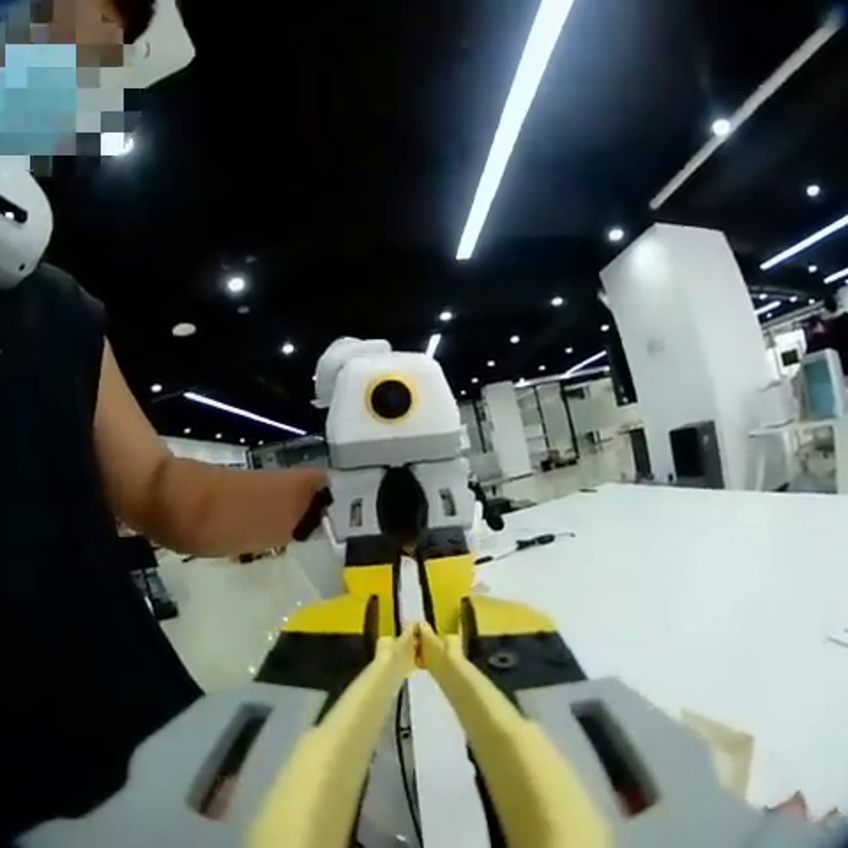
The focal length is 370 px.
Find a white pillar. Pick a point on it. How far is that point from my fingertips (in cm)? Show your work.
Where the fingertips would meet: pixel (452, 584), depth ~ 12.8 cm
White pillar: pixel (509, 440), depth ~ 553.5 cm
Forward = object depth - fingertip depth = 553.5 - 12.8 = 540.7 cm
Right of the fingertips ~ 132.2 cm
Down from the fingertips ~ 5.7 cm
Straight-line distance = sqrt(forward**2 + right**2 + down**2) = sqrt(540.7**2 + 132.2**2 + 5.7**2) = 556.7 cm
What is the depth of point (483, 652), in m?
0.074
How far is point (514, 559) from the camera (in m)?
1.107
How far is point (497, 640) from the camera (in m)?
0.078
